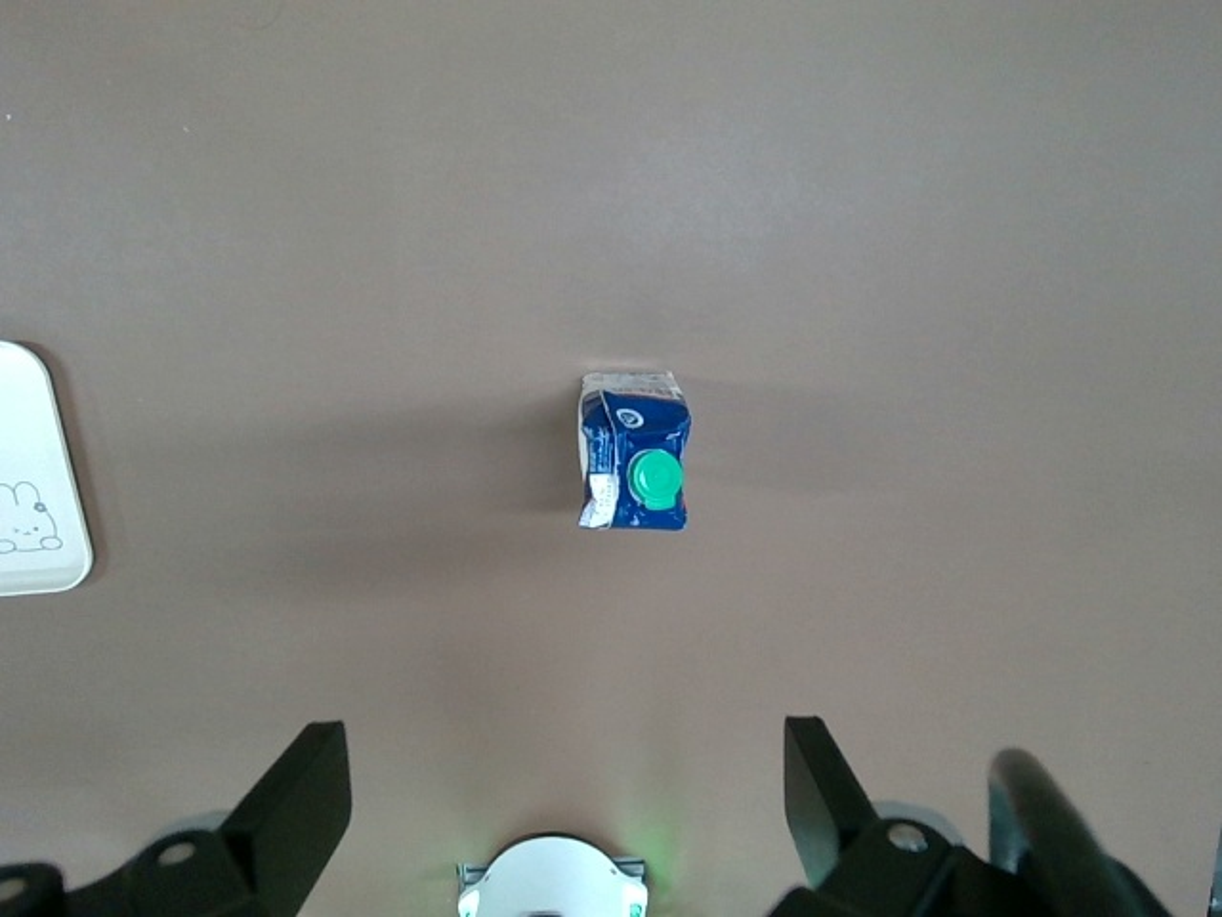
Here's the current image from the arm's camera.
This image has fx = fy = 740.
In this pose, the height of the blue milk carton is 7.6in.
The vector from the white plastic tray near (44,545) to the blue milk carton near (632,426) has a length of 21.9in.
